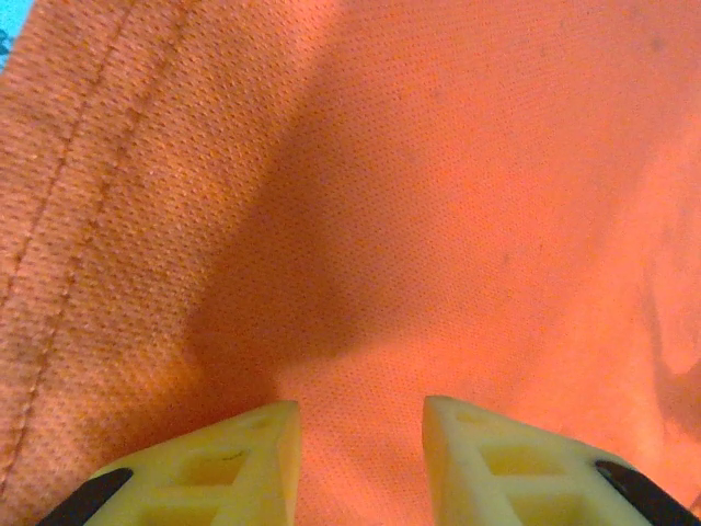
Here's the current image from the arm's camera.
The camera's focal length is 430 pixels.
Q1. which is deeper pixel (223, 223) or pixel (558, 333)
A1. pixel (558, 333)

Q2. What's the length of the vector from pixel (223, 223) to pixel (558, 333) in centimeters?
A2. 15.1 centimeters

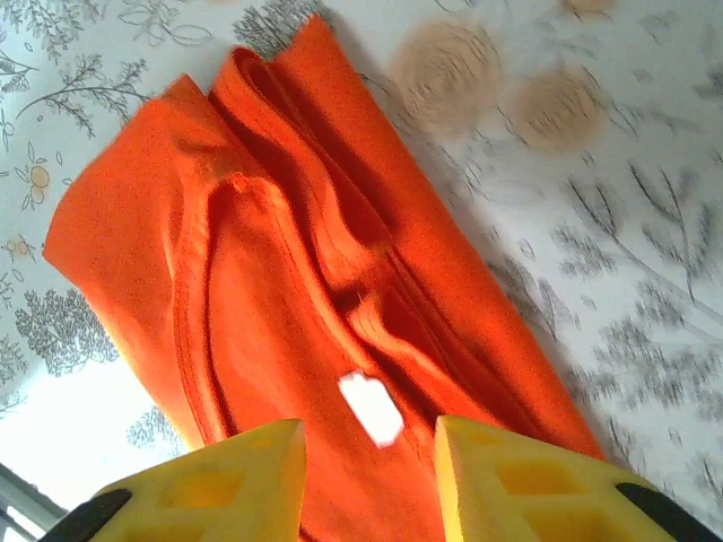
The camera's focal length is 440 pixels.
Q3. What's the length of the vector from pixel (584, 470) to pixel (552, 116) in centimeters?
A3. 12.4 centimeters

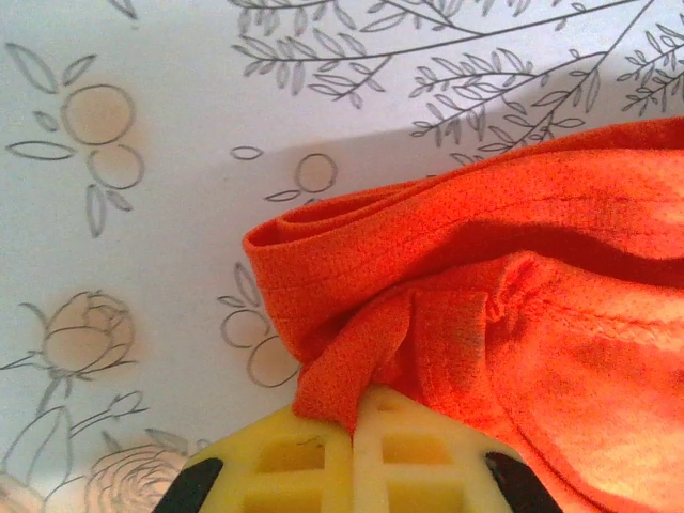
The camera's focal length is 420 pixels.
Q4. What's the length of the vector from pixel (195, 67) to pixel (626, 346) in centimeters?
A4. 10.7 centimeters

